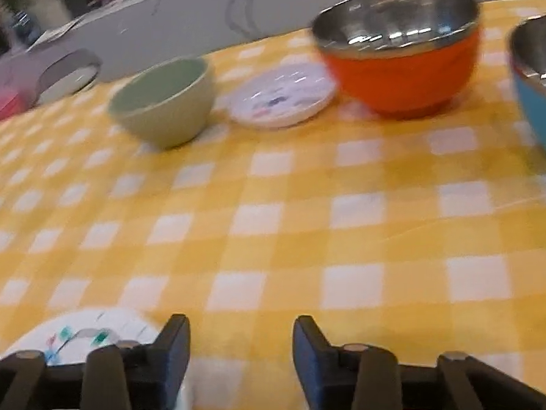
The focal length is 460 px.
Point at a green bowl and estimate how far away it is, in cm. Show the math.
Pixel: (166, 108)
Opposite edges: (120, 126), (215, 84)
Span in pixels = √((215 - 120)² + (126 - 84)²) = 104 px
True span ≈ 8.3 cm
Depth = focal length × true span / span in pixels = 460 × 8.3 / 104 = 36.7 cm
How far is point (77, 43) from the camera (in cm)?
175.7
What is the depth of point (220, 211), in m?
0.30
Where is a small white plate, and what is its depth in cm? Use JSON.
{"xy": [282, 95], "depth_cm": 38.0}
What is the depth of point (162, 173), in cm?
35.6
